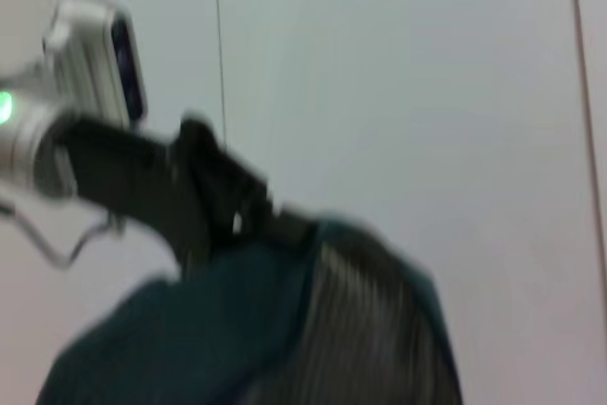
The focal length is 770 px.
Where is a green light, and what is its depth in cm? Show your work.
Location: (3, 100)
Edge pixels: (0, 92), (0, 124)
Apparent size = 124 - 92 = 32 px
Real size ≈ 1.7 cm
Depth = focal length * real size / apparent size = 770 * 1.7 / 32 = 40.9 cm
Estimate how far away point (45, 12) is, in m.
1.055
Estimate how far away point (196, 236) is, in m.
0.354
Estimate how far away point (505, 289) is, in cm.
48.3
